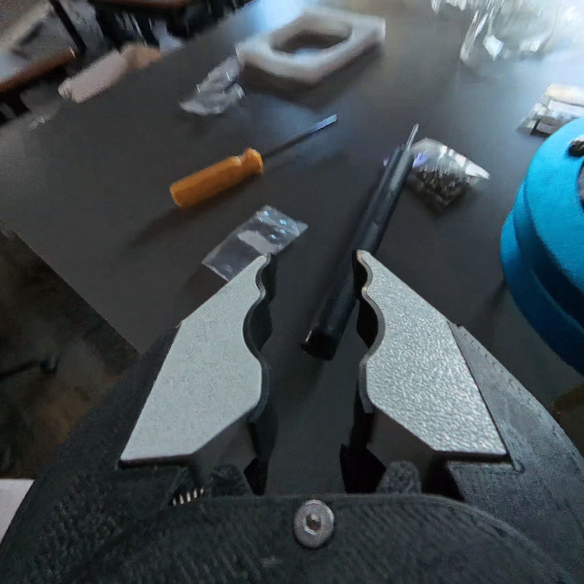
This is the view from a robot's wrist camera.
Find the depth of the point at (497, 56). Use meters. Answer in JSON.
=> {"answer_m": 0.292}
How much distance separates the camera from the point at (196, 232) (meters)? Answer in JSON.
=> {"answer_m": 0.239}
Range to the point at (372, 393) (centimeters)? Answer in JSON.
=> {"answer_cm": 7.4}
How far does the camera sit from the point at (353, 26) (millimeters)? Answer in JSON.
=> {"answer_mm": 356}
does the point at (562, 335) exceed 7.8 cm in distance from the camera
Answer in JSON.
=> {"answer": true}
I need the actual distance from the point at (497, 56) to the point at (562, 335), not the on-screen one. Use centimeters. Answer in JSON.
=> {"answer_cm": 31.4}
